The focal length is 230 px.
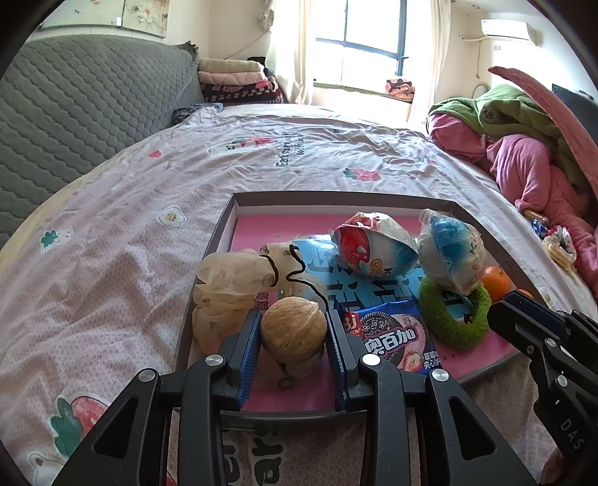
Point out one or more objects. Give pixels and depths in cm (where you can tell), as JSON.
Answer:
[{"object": "blue cookie packet", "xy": [388, 337], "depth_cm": 11.7}, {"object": "pale pink flower sheet", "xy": [130, 243], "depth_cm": 19.6}, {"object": "beige mesh bag", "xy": [231, 280]}, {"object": "tan walnut", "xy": [293, 328], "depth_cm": 10.0}, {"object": "shallow pink-lined tray", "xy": [336, 198], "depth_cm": 26.4}]

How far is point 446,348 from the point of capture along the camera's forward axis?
0.433ft

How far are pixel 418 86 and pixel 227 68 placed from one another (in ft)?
7.468

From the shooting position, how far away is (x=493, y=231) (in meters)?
0.266

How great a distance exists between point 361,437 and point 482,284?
163 millimetres

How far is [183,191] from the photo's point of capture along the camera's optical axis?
29.3cm

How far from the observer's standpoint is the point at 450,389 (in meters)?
0.056

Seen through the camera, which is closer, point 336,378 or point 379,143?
point 336,378

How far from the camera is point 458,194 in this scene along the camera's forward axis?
1.191 feet

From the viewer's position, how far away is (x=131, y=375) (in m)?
0.109

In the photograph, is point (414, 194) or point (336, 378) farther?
point (414, 194)

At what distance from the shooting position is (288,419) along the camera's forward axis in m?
0.079

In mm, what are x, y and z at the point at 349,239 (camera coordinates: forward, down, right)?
(171, -12, 41)

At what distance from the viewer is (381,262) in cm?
16.2

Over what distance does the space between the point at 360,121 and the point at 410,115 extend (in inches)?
82.82

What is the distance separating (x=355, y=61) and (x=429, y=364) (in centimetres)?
370.2

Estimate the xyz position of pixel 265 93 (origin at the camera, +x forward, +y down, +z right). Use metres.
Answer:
(1.449, -1.254, -0.233)

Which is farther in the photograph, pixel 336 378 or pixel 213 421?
pixel 336 378
